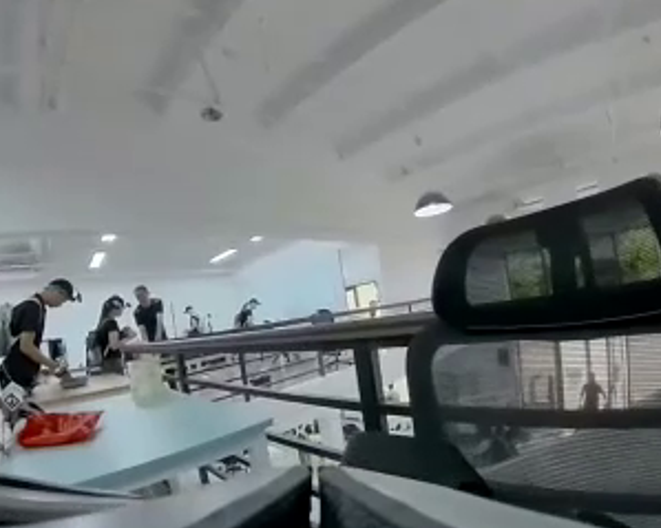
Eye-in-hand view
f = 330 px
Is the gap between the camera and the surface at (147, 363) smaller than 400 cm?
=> Yep
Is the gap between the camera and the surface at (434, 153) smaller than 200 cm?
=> Nope
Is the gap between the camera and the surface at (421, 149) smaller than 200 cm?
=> Nope
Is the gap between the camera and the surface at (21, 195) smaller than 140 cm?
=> Nope
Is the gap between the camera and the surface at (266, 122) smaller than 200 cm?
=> Nope
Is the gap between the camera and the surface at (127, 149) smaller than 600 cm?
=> Yep
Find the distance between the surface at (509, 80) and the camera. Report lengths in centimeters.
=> 349 cm
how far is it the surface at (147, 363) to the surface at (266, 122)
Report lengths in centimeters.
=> 343 cm
